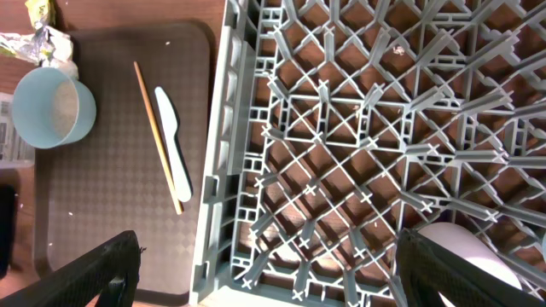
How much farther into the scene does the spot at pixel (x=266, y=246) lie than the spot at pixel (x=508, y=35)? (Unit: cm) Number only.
13.0
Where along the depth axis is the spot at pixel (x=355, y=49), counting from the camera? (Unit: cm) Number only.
35.3
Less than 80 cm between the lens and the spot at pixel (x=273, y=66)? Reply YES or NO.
YES
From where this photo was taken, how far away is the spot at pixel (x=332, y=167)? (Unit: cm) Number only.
35.4
